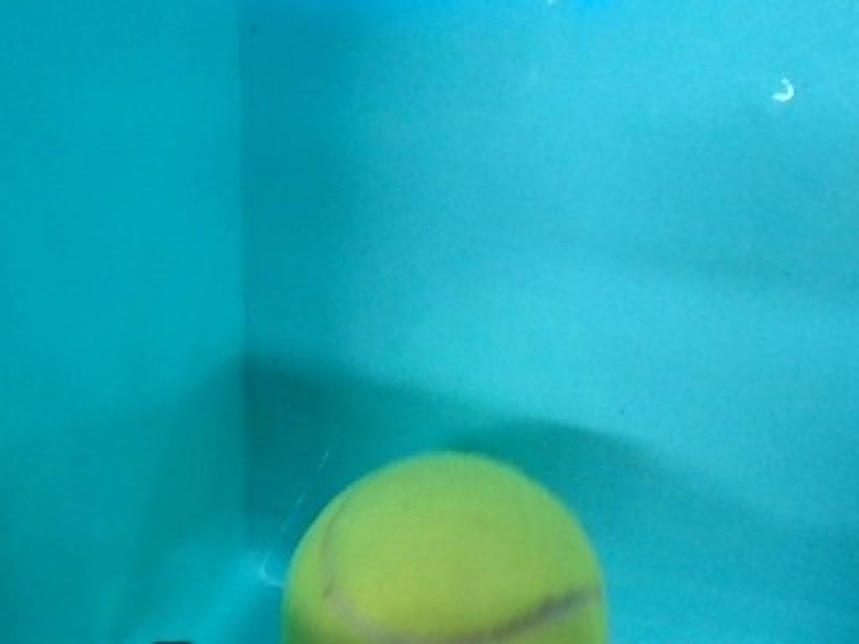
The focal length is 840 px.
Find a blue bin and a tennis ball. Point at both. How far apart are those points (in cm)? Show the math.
Blue bin: pixel (721, 189), depth ≈ 17.4 cm
Tennis ball: pixel (445, 614), depth ≈ 16.3 cm
Gap across the image ≈ 10.2 cm
Depth gap = 17.4 - 16.3 = 1.1 cm
Distance = √(gap across the image² + depth gap²) = √(10.2² + 1.1²) = 10.3 cm
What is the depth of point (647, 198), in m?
0.177
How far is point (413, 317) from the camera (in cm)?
19.6
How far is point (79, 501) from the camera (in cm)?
15.3
